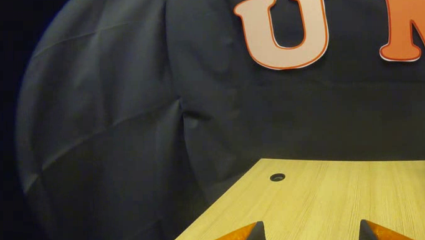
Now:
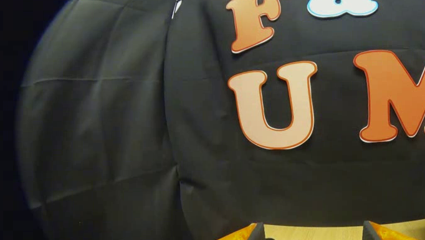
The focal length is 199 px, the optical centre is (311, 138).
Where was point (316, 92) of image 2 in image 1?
[330, 10]
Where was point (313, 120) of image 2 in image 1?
[327, 37]
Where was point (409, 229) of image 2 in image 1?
out of view
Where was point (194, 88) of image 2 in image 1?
[198, 20]
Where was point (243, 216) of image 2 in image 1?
[252, 148]
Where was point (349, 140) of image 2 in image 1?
[368, 58]
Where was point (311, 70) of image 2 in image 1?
out of view
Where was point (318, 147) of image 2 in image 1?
[334, 65]
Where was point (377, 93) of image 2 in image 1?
[398, 12]
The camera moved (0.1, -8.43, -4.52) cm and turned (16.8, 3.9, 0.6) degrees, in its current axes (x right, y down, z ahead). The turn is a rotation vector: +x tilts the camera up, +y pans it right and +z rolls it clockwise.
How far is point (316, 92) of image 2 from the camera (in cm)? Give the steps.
Same point in image 1: (330, 10)
Lens distortion: too large to triangulate
Depth ≈ 51.7 cm
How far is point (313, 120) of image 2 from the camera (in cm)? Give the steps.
Same point in image 1: (327, 37)
Lens distortion: too large to triangulate
Depth ≈ 52.9 cm
